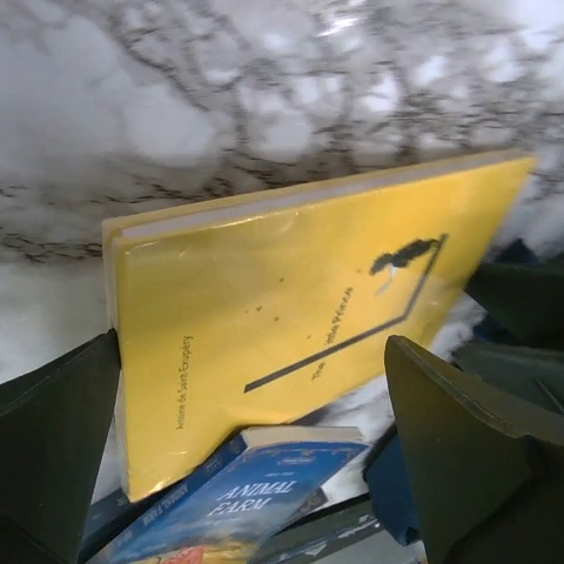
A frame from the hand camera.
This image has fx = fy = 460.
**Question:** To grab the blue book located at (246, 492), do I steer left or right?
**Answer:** It's left for the blue book located at (246, 492).

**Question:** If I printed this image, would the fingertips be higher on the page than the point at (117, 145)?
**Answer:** No.

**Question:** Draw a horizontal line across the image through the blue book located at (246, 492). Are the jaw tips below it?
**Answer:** No.

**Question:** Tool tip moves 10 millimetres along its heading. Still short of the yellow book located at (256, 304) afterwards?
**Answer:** yes

